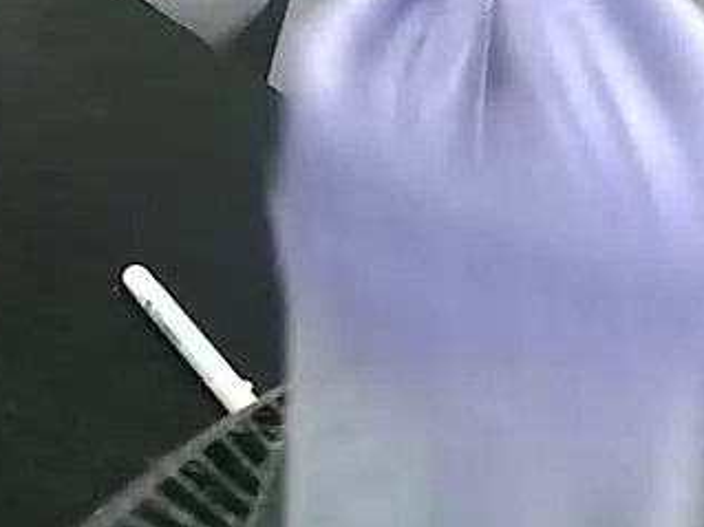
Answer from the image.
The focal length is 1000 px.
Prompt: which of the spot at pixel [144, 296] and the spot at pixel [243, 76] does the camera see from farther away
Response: spot at pixel [243, 76]

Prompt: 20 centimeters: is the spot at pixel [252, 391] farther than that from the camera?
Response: Yes

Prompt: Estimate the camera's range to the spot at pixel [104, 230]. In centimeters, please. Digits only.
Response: 44.9

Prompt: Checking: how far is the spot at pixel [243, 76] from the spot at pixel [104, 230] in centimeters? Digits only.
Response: 17.5

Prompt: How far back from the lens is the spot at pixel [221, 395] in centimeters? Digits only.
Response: 40.0

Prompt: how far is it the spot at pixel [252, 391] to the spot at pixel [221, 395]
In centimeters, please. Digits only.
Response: 1.7

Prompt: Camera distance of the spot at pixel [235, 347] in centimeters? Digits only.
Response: 42.7

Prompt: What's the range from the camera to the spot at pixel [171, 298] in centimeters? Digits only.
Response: 42.6

